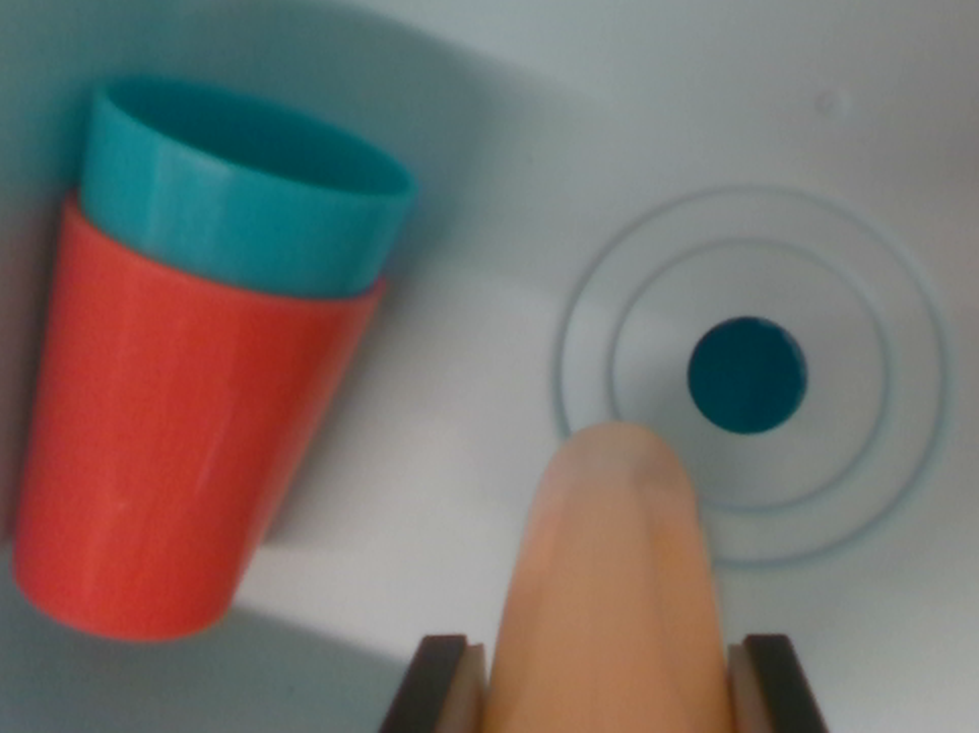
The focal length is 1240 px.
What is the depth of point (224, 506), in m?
0.166
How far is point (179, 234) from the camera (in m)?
0.148
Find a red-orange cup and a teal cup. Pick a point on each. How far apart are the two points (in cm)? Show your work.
Red-orange cup: pixel (187, 386), depth: about 15.6 cm
Teal cup: pixel (228, 185), depth: about 14.7 cm
Offset in the image plane: about 2.6 cm
Depth offset = 15.6 - 14.7 = 0.9 cm
Distance = sqrt(offset in the image plane^2 + depth offset^2) = sqrt(2.6^2 + 0.9^2) = 2.8 cm
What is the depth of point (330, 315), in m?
0.160
